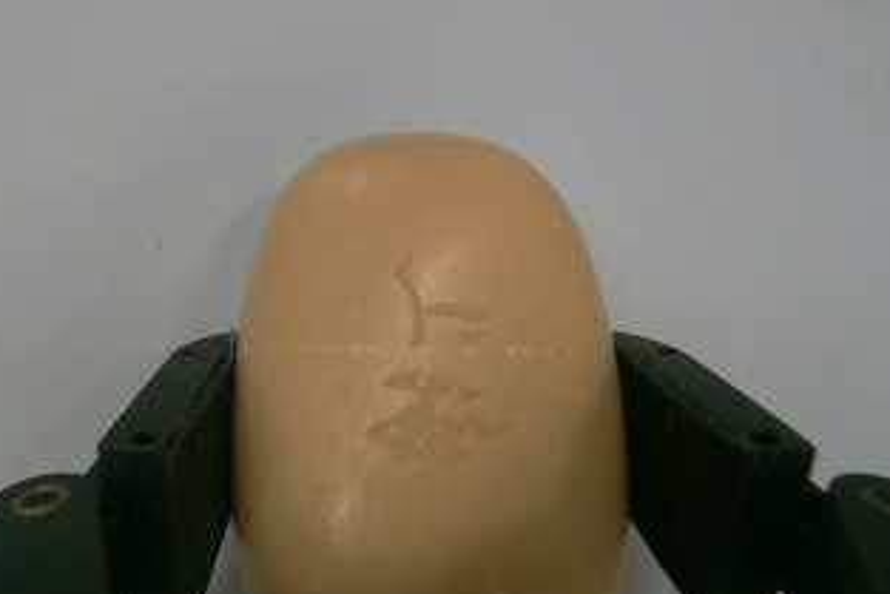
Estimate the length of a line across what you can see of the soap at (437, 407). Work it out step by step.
Real span: about 5.2 cm
Opposite edges: (237, 407), (621, 407)
Apparent span = 621 - 237 = 384 px
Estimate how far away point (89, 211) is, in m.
0.131
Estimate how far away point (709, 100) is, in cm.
14.1
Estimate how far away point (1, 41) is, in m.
0.150
